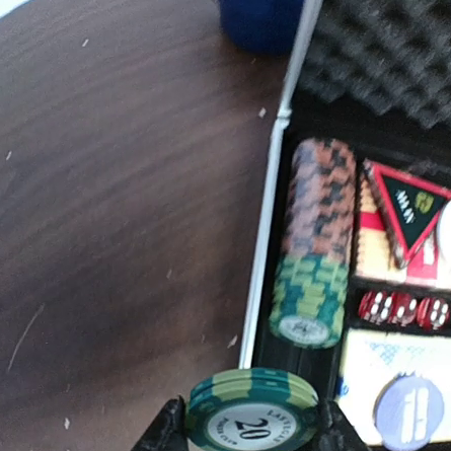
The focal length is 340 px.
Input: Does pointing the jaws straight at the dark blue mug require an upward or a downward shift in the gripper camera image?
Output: Up
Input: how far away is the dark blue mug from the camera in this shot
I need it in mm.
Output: 211 millimetres
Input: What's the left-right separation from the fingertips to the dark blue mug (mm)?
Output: Right by 6 millimetres
